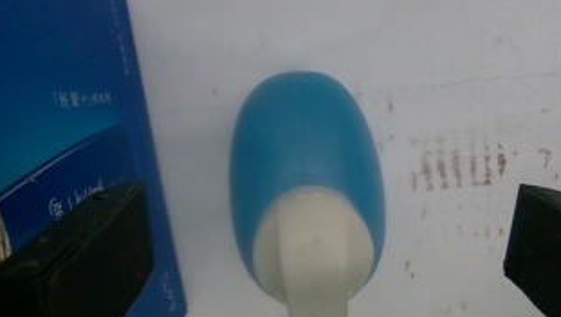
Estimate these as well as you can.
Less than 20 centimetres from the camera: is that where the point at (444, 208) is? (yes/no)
no
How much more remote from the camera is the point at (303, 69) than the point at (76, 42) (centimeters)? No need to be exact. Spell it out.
eight centimetres
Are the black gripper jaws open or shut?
The black gripper jaws are open.
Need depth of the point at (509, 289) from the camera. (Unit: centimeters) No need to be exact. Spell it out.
thirty centimetres
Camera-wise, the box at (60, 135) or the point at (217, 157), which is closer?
the box at (60, 135)
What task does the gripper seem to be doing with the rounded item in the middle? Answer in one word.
Grasping
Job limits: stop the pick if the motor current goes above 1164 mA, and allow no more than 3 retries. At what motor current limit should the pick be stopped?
The pick should be stopped if the motor current goes above 1164 mA.
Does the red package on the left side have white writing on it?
The package on the left does have white writing, but it is blue, not red.
